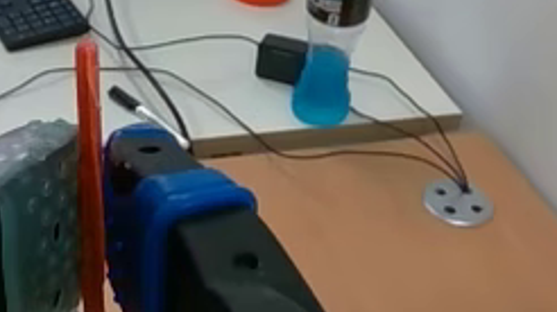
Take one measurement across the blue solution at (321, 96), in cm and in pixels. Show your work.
Real size ≈ 9.2 cm
Edges: (321, 46), (321, 125)
Apparent size = 125 - 46 = 79 px
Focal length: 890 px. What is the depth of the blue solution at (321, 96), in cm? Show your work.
Distance = focal length · real size / apparent size = 890 · 9.2 / 79 = 103.6 cm
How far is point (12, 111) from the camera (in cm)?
100.2
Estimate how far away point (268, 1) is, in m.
1.234
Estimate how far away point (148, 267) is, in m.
0.106
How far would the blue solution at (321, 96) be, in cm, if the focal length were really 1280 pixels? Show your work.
Distance = focal length · real size / apparent size = 1280 · 9.2 / 79 = 149.1 cm
